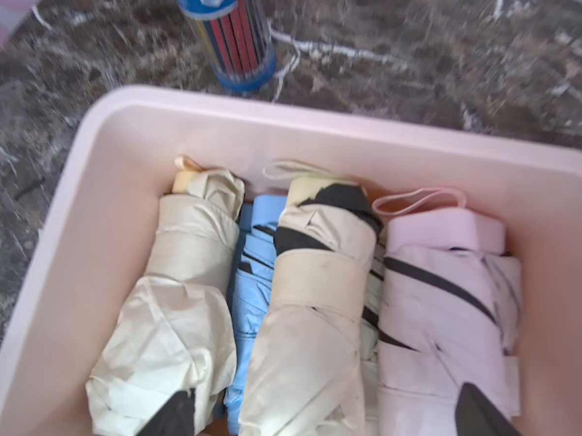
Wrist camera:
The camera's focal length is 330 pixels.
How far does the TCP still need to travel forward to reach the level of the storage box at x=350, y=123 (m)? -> 0.120 m forward.
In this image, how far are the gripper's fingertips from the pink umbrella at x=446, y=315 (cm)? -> The gap is 10.1 cm.
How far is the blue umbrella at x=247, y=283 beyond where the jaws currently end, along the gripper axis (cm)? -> 11.7 cm.
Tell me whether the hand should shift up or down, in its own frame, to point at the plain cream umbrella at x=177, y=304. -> It's down.
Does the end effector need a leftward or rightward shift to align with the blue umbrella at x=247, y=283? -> I'd say left.
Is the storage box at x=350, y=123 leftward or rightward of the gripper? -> Should be right.
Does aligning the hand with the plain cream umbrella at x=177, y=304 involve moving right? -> No
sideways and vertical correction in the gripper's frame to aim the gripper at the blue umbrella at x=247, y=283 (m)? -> It's 0.046 m left and 0.044 m down.
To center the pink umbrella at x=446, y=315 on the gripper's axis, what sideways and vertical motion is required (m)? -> You'd move 0.066 m right and 0.028 m down.
